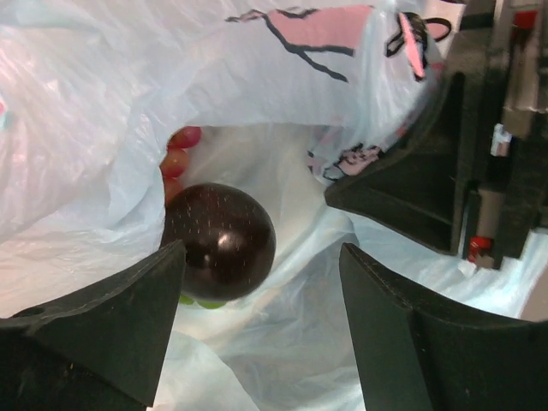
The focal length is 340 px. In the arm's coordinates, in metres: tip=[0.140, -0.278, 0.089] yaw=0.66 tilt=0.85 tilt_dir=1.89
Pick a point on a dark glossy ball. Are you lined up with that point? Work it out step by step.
Dark glossy ball: pixel (218, 242)
Where the gripper would land, going straight down: (246, 242)
Gap right in the image ≈ -0.014 m
Gap up in the image ≈ 0.000 m
Image right, in the arm's axes = (cos(yaw), sin(yaw)) = (cos(0.66), sin(0.66)) = (0.790, 0.613)
Image up, in the arm's axes = (-sin(yaw), cos(yaw)) = (-0.613, 0.790)
Move = gap right × image right + gap up × image up = -0.014 × (0.790, 0.613) + 0.000 × (-0.613, 0.790) = (-0.011, -0.009) m
New position = tip + move = (0.140, -0.278) + (-0.011, -0.009) = (0.129, -0.287) m
Distance to move = √((-0.011)² + (-0.009)²) = 0.014 m
Lined up (within 0.02 m)? 0.014 < 0.02, so yes
